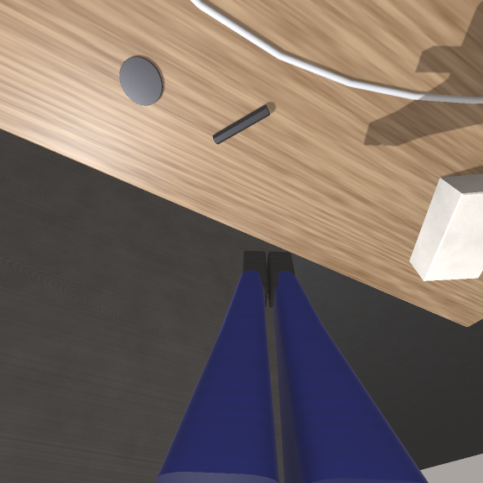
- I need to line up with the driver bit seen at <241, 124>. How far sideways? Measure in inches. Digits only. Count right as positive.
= -0.5
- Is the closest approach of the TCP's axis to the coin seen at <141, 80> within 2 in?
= no
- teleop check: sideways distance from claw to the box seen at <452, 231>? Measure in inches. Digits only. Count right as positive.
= 5.4
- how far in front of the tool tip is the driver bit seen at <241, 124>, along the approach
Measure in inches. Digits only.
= 3.3
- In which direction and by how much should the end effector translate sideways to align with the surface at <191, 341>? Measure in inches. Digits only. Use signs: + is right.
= -4.3
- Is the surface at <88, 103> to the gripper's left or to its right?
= left
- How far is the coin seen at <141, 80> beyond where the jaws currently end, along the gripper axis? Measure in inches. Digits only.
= 3.4
